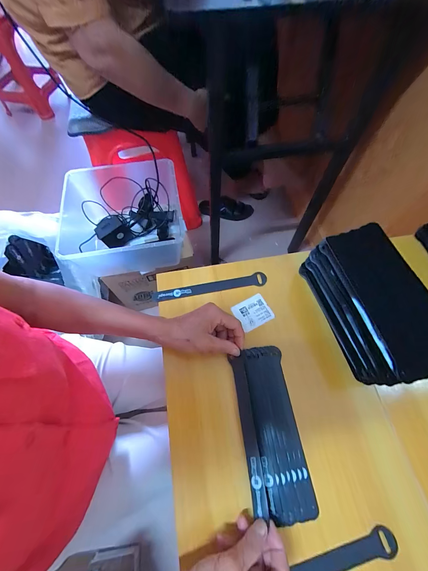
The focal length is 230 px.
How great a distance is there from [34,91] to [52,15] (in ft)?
5.56

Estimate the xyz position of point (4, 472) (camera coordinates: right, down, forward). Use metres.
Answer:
(-0.171, 0.152, 0.185)

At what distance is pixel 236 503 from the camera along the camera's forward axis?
0.28 metres

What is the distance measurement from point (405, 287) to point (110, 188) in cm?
74.7

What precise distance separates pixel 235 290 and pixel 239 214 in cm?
82.3

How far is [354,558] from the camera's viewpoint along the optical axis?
0.26m

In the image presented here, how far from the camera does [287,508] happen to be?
10.67 inches

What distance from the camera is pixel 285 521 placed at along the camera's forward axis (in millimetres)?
266

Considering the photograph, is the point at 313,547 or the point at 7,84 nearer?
the point at 313,547

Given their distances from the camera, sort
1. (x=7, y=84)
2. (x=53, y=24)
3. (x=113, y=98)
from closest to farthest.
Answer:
(x=53, y=24) → (x=113, y=98) → (x=7, y=84)

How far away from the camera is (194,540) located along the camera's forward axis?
10.32 inches

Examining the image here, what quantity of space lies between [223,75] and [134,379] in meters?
0.75

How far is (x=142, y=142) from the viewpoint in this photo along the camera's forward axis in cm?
71.7

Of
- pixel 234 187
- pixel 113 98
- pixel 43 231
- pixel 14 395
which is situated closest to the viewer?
pixel 14 395

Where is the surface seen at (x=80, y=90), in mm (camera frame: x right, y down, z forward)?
(-352, -513, 606)

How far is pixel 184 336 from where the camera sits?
308 millimetres

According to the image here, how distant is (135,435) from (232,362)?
0.22m

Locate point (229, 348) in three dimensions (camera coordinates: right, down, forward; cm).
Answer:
(2.1, 8.9, 32.9)

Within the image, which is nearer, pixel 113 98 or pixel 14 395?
pixel 14 395

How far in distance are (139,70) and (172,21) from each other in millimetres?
104

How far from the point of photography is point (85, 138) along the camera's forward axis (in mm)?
714

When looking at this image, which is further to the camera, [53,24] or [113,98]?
[113,98]

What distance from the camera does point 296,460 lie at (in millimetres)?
293
